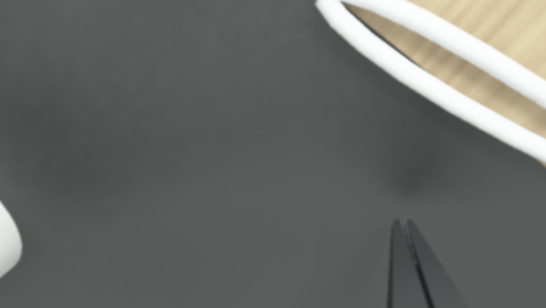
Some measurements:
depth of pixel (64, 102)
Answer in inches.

7.0 inches or so.

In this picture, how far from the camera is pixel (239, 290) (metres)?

0.206 metres, roughly.

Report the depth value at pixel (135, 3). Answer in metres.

Maybe 0.145 metres.

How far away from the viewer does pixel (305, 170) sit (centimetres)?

Its depth is about 15.7 centimetres.

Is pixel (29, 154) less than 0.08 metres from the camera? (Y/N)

N

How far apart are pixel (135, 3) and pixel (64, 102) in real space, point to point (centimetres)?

It's about 6.1 centimetres.

